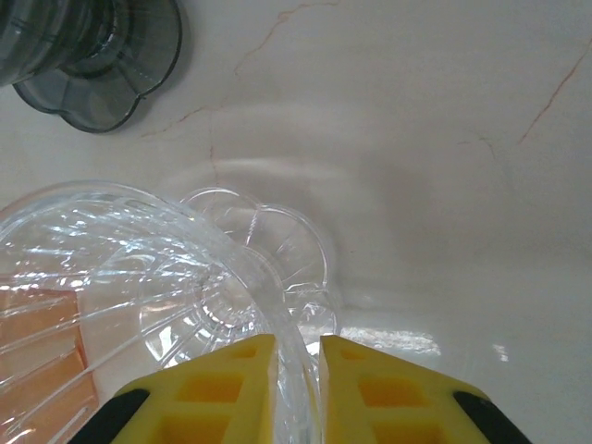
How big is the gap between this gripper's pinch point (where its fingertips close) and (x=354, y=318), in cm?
6.7

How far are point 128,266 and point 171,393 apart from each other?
0.13 meters

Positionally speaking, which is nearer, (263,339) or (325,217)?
(263,339)

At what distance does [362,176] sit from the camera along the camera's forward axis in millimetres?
146

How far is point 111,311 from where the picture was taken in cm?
17.9

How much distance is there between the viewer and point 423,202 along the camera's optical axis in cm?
14.2

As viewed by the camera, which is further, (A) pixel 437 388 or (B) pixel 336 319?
(B) pixel 336 319

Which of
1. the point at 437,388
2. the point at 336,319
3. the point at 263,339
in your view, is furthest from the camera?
the point at 336,319

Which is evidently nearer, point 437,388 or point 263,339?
point 437,388

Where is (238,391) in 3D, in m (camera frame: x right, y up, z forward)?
(-0.011, -0.032, 0.069)

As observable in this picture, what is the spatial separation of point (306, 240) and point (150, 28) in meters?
0.11

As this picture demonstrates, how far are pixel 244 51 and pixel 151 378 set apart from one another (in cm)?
13.1

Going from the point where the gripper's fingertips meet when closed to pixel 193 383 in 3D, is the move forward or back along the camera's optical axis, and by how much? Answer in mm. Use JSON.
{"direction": "back", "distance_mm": 25}

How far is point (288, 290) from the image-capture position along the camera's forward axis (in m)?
0.16

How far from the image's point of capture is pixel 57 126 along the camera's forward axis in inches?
7.09

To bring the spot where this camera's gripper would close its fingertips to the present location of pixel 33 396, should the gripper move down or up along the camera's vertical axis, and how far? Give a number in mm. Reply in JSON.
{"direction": "down", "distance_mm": 50}

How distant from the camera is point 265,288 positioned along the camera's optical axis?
0.532 feet

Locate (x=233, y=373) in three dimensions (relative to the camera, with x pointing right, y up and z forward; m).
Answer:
(-0.012, -0.029, 0.070)

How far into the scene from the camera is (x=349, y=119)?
0.14 metres

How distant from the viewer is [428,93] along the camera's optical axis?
136 millimetres

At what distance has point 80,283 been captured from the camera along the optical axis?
0.599ft

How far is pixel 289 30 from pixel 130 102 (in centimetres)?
7.5

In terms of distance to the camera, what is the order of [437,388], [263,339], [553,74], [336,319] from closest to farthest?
1. [437,388]
2. [263,339]
3. [553,74]
4. [336,319]

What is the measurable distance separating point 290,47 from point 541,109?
0.10 m

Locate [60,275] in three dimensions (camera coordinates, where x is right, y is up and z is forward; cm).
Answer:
(-12.0, -2.7, 18.4)

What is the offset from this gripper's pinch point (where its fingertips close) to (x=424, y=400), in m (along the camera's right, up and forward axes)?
(0.021, 0.003, -0.033)

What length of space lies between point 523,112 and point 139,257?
0.569 feet
